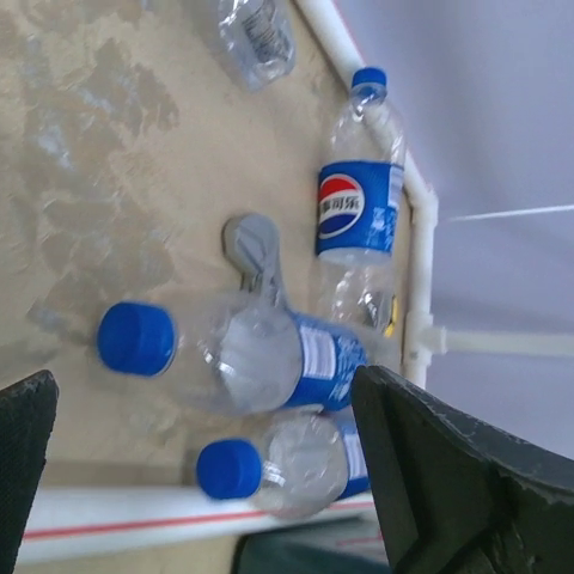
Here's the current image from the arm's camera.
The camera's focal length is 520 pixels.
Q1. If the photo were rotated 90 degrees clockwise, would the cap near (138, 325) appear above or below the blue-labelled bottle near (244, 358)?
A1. above

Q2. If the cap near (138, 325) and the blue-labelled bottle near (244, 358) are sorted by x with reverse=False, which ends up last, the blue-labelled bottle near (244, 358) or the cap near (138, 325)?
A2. the blue-labelled bottle

